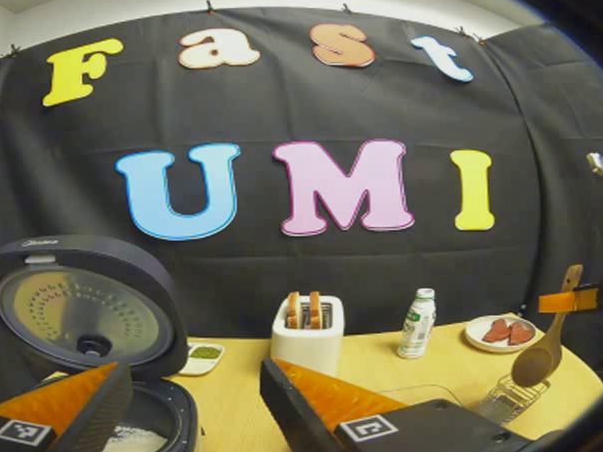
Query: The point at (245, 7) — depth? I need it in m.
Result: Somewhere near 0.816 metres.
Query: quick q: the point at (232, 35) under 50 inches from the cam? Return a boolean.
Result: True
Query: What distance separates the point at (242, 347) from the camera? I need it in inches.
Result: Looks like 30.7 inches.
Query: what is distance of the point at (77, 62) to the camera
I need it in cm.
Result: Somewhere near 71.0 centimetres.
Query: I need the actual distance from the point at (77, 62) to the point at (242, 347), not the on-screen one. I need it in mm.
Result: Estimated: 1124 millimetres.
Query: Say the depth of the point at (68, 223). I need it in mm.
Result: About 711 millimetres.
